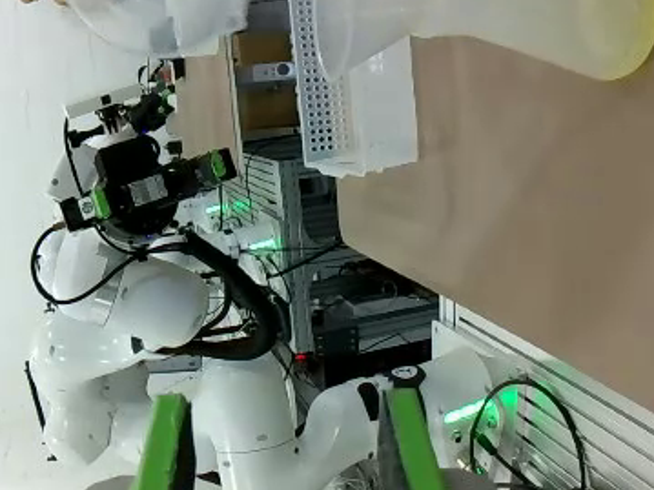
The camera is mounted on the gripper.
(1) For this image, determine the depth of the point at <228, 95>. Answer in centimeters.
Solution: 173.2
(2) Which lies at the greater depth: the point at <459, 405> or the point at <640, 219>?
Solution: point at <459, 405>
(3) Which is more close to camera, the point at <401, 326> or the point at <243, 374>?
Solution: point at <243, 374>
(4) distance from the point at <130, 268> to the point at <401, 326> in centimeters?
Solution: 155.4
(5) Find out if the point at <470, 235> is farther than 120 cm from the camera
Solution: No
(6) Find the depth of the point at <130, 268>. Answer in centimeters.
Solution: 71.4
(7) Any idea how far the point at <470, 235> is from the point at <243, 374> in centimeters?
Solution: 33.1
